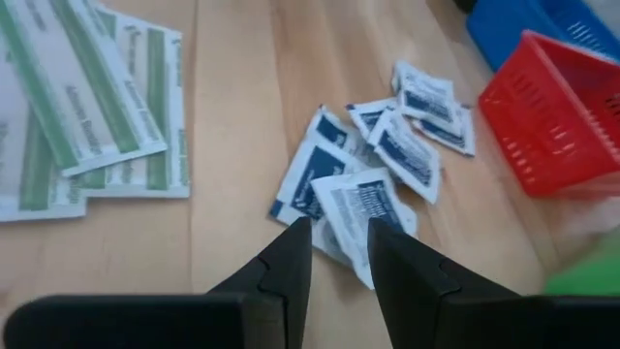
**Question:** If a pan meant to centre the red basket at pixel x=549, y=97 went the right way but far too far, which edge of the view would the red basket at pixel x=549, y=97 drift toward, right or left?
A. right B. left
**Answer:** B

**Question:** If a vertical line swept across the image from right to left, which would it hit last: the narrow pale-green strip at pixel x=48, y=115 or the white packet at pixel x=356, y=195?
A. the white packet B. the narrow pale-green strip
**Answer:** B

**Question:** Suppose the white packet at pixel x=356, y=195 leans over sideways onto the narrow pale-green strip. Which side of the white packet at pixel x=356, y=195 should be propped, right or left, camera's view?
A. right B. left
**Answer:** B

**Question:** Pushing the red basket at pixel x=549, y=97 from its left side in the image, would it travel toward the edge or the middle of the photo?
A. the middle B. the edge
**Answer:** B

